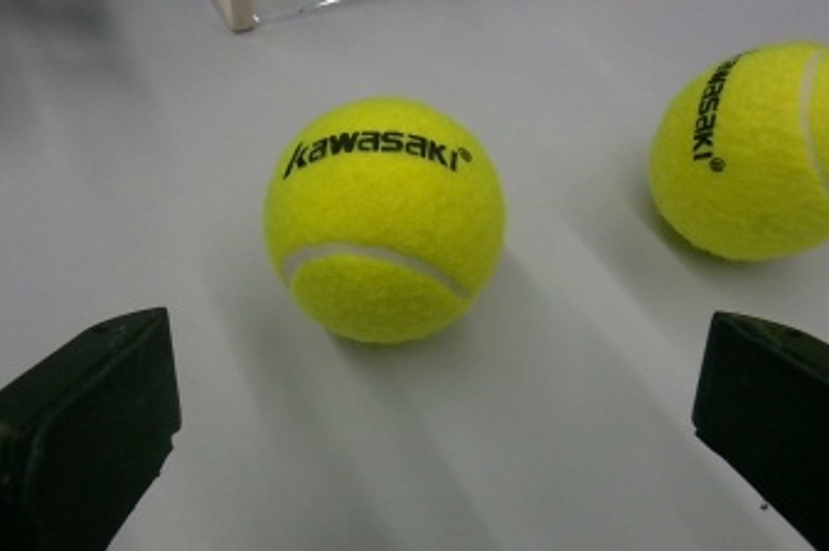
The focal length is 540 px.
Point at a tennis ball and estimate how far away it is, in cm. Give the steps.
Position in the image: (776, 158)
Edges: (752, 53), (801, 248)
Size in pixels = √((801 − 752)² + (248 − 53)²) = 201 px
Real size ≈ 6.0 cm
Depth = focal length × real size ÷ size in pixels = 540 × 6.0 ÷ 201 = 16.1 cm
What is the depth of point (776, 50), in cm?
15.4
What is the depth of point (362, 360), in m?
0.17
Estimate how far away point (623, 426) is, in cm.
15.9
